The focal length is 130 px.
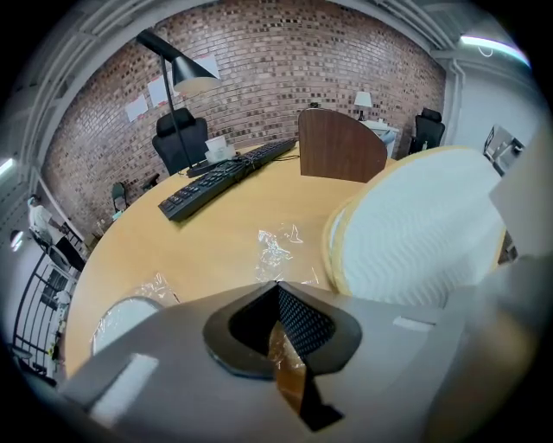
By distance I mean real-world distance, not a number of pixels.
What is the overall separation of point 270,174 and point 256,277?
23.3 centimetres

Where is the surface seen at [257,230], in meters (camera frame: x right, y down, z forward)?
(-0.024, 0.015, 0.171)

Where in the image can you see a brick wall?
(285, 61)

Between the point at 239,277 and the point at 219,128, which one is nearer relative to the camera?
the point at 239,277

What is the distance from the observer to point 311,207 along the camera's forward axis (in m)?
0.19

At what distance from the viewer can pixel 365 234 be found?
0.373ft

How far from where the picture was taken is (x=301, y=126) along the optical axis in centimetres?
19.8

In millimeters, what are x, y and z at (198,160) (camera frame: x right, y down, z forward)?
(-701, -538, 1034)

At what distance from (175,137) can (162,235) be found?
121.3 cm

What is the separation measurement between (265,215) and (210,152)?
1.251ft

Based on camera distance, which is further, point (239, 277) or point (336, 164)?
point (336, 164)

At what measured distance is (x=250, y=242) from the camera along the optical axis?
157 mm

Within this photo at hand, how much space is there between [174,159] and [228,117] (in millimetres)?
713

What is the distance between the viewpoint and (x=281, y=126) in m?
1.30

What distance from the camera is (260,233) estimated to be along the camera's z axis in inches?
6.54

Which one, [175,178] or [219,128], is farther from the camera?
[219,128]

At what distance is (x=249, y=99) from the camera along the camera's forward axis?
3.472 ft

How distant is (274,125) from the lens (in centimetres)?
128.6
